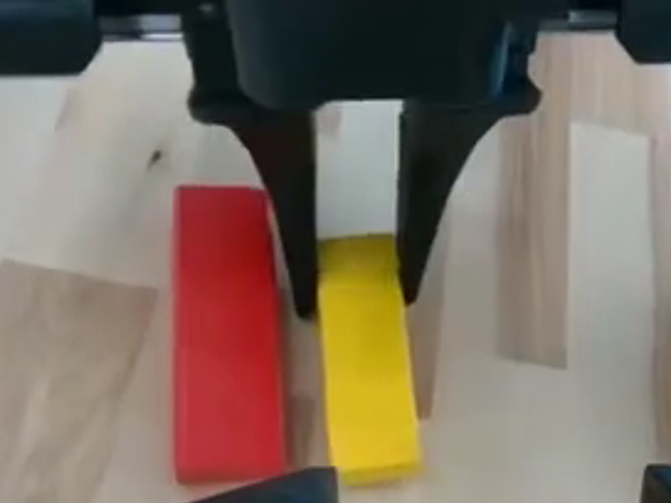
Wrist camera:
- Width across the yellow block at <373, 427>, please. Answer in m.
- 0.025 m
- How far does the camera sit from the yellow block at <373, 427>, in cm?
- Depth: 22.9 cm.
